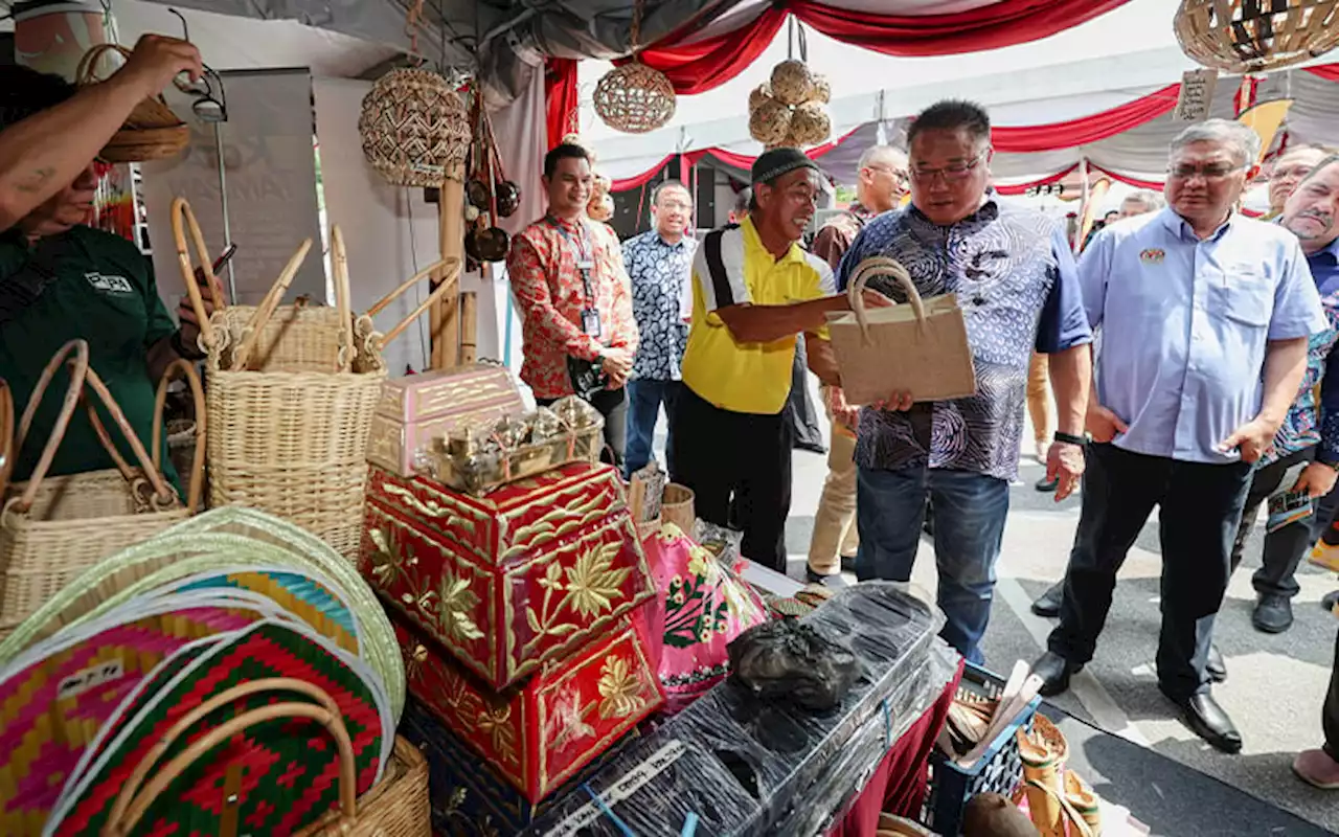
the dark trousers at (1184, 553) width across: 1.5 ft
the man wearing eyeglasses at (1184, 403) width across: 1.6 ft
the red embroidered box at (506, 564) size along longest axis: 1.2 ft
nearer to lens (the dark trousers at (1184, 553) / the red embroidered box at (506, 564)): The red embroidered box
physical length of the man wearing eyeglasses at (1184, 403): 5.1 ft
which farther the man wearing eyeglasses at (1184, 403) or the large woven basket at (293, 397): The man wearing eyeglasses
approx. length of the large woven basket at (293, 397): 1.7 ft
